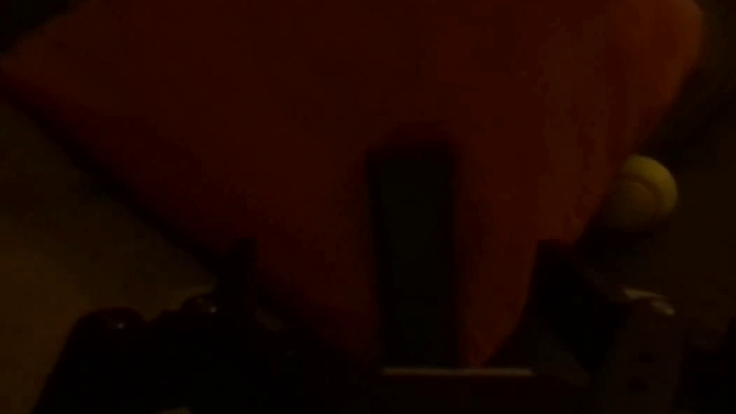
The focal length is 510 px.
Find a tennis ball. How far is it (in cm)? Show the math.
Pixel: (641, 192)
Edge pixels: (625, 231), (659, 163)
Size in pixels = √((659 − 625)² + (231 − 163)²) = 76 px
Actual size ≈ 6.1 cm
Depth = focal length × actual size ÷ size in pixels = 510 × 6.1 ÷ 76 = 40.9 cm
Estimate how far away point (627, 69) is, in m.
0.330
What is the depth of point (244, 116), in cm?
33.2
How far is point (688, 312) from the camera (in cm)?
36.4
